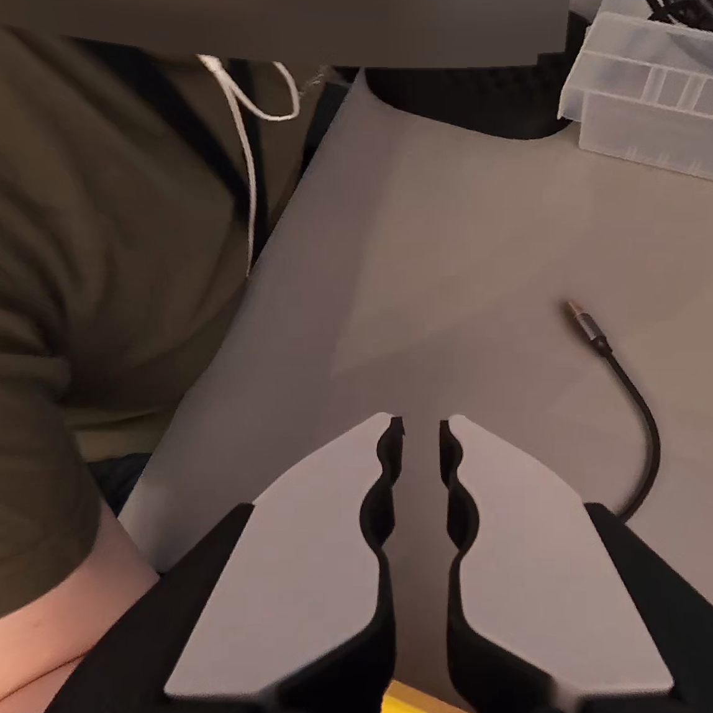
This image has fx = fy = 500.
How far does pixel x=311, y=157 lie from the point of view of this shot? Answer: 491 mm
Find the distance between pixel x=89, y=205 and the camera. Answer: 286 mm
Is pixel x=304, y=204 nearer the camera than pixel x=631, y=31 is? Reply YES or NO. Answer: NO
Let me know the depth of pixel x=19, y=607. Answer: 226 mm
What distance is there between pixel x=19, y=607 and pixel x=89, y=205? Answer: 192 mm
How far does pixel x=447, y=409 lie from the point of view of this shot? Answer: 331 mm
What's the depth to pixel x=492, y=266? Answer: 373 mm
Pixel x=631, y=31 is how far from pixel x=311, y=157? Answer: 267 mm
